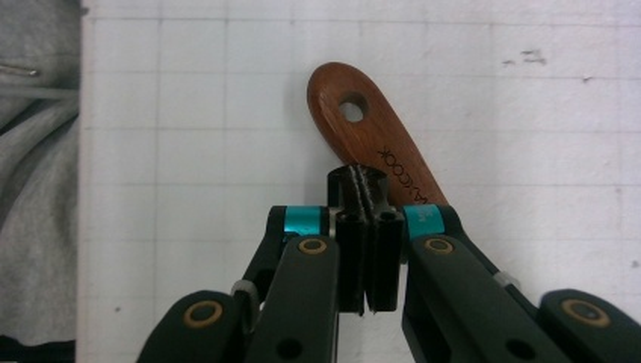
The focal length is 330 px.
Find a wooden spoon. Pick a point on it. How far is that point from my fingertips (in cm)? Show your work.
Where the fingertips would meet: pixel (346, 200), depth: about 11.2 cm
Wooden spoon: pixel (371, 141), depth: about 9.8 cm
Ahead = object depth - fingertip depth = 9.8 - 11.2 = -1.4 cm
Right of the fingertips: about 0.6 cm
Down from the fingertips: about -1.8 cm
Total distance = sqrt(ahead^2 + right^2 + down^2) = sqrt((-1.4)^2 + 0.6^2 + (-1.8)^2) = 2.4 cm
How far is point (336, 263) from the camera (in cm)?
6.0
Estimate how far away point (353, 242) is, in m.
0.069
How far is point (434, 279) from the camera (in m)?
0.058
